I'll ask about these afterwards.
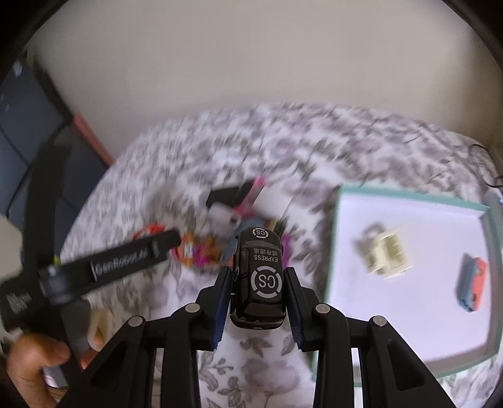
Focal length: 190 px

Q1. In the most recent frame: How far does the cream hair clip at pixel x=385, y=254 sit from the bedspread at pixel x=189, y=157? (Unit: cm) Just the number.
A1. 43.2

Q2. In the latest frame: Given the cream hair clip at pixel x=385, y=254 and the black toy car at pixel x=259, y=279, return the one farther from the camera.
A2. cream hair clip

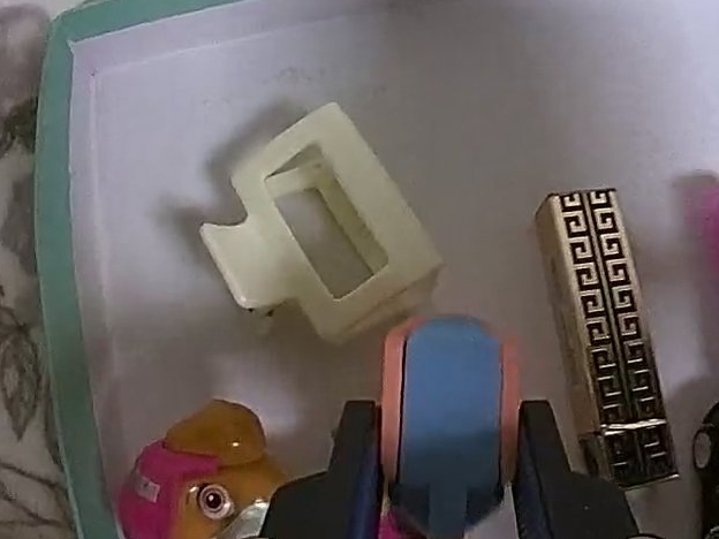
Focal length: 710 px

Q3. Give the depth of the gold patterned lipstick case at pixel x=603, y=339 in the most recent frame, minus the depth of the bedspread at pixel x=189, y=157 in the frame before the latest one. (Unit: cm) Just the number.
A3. -25.0

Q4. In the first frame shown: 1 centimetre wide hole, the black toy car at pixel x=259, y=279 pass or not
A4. no

